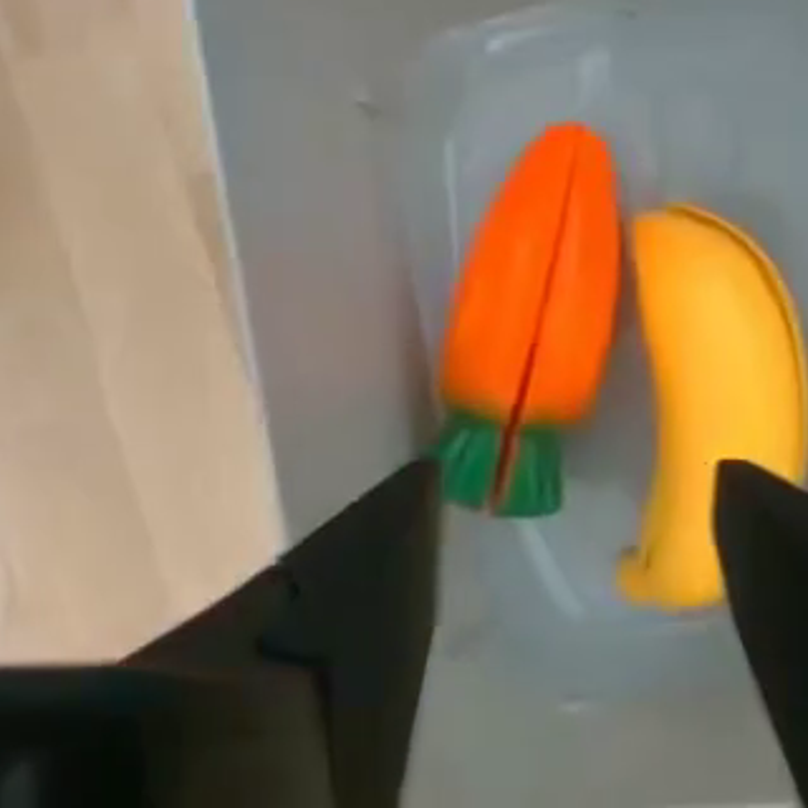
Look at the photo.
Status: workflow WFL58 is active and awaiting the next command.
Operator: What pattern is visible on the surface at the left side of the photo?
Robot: The surface has a pale wood-grain pattern.
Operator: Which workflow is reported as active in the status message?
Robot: The active workflow is WFL58.
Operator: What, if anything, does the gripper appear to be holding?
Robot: Nothing appears to be held
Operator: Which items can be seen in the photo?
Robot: Toy carrot, banana, translucent tub, black gripper jaws, wooden surface
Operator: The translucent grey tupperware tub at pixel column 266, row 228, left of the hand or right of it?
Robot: Left.
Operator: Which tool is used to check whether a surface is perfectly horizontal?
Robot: A spirit level
